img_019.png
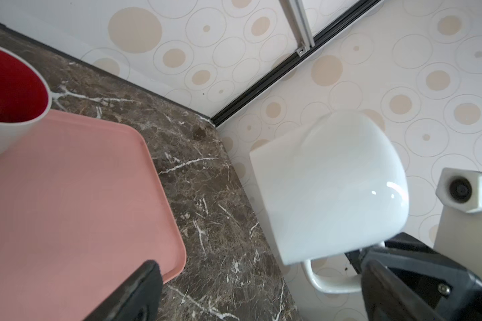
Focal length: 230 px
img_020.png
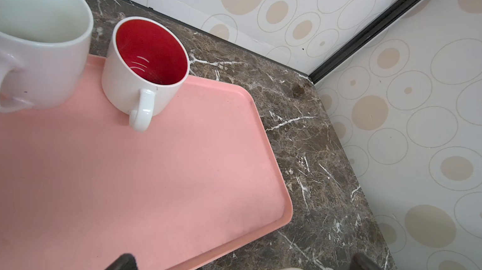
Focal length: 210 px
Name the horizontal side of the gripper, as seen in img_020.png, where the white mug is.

left

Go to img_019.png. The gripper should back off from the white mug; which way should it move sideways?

left

